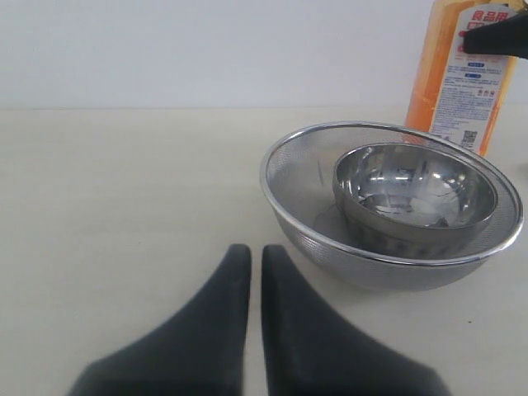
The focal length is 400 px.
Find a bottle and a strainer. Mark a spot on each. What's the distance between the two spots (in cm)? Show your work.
Bottle: pixel (459, 91), depth ≈ 43.3 cm
Strainer: pixel (298, 164), depth ≈ 43.2 cm
Offset in the image plane ≈ 18.6 cm
Depth offset = 43.3 - 43.2 = 0.1 cm
Distance = √(offset in the image plane² + depth offset²) = √(18.6² + 0.1²) = 18.6 cm
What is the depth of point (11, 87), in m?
0.60
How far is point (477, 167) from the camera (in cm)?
38.4
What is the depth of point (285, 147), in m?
0.42
